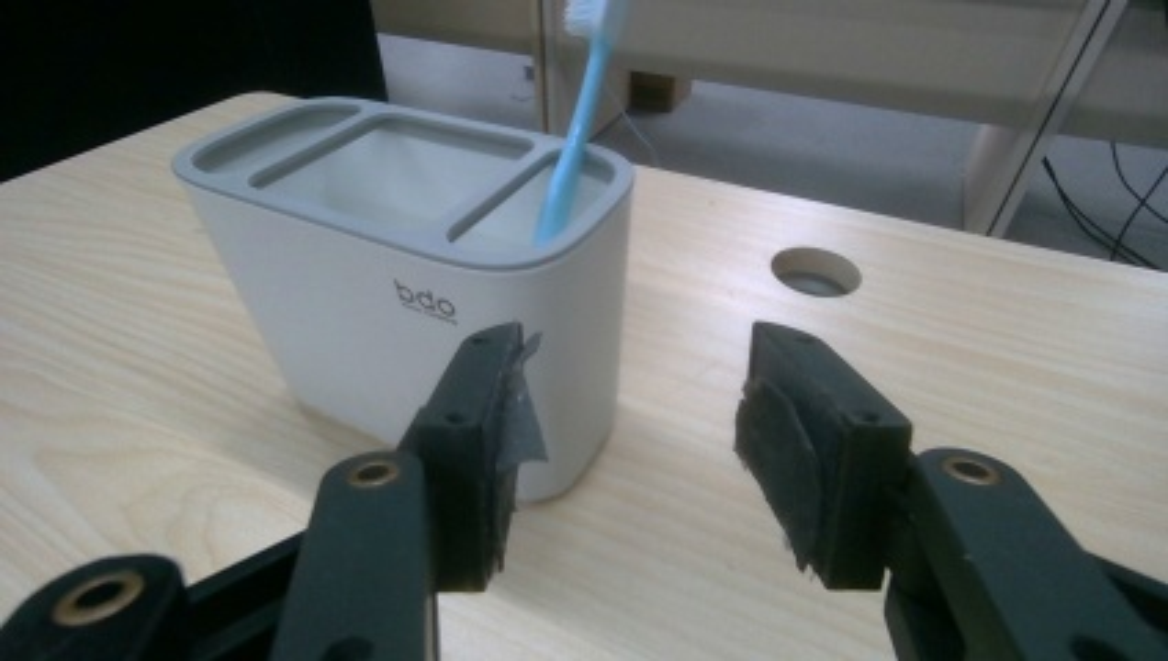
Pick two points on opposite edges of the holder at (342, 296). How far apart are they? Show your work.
Real size ≈ 12.8 cm
Edges: (366, 431), (428, 115)
Apparent size = √((428 − 366)² + (431 − 115)²) = 322 px
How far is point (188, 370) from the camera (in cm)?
28.3
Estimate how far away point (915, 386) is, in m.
0.269
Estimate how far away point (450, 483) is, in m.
0.073
